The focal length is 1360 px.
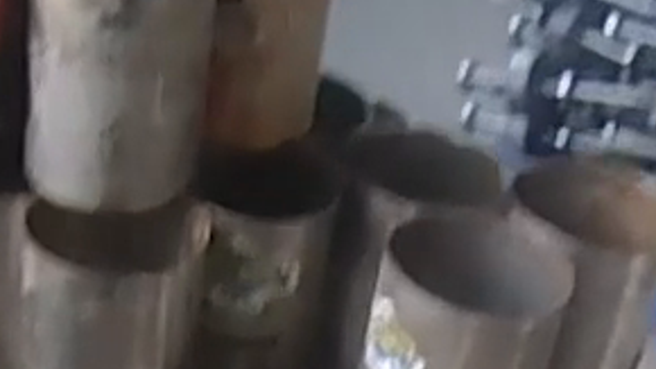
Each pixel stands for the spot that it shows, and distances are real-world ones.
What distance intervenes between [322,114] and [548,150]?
79.3 centimetres

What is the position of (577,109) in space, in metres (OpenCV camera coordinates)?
(0.267, -0.080, 1.499)

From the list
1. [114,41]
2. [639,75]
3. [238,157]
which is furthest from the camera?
[639,75]

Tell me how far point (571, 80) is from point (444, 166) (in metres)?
0.756

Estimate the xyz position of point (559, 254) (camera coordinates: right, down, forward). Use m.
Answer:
(0.114, 0.035, 0.687)

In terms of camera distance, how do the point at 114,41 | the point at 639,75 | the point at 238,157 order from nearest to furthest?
the point at 114,41, the point at 238,157, the point at 639,75

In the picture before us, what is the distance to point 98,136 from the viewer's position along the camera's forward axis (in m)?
0.653

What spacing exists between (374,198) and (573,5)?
2.615ft

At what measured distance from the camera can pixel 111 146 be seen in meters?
0.656

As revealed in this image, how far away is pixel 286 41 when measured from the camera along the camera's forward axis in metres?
0.702

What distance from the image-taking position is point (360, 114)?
31.36 inches

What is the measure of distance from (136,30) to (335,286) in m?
0.187

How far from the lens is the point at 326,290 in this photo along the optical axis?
2.415 feet

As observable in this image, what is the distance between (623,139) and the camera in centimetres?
148.8

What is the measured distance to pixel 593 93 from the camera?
148.4 cm

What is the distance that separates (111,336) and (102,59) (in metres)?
0.135

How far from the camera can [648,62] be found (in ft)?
4.740

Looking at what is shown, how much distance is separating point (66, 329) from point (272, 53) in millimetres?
179

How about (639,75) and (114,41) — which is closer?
(114,41)

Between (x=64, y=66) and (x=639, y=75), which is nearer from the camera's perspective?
(x=64, y=66)

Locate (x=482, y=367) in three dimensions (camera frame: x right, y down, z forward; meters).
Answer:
(0.074, 0.088, 0.663)

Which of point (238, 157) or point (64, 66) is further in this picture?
point (238, 157)

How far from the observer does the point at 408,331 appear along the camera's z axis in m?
0.665
